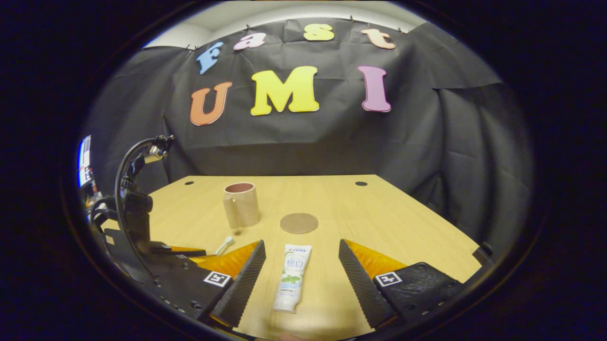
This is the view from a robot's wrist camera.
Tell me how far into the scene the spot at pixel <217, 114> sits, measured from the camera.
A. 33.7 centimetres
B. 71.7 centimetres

B. 71.7 centimetres

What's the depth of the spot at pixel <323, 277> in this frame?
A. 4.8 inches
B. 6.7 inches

B. 6.7 inches

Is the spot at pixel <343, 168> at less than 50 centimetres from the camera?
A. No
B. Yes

A. No

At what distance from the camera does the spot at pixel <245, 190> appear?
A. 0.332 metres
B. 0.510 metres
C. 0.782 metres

A. 0.332 metres

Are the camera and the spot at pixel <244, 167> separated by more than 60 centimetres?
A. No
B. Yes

B. Yes

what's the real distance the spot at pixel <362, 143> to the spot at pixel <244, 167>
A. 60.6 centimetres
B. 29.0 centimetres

A. 60.6 centimetres

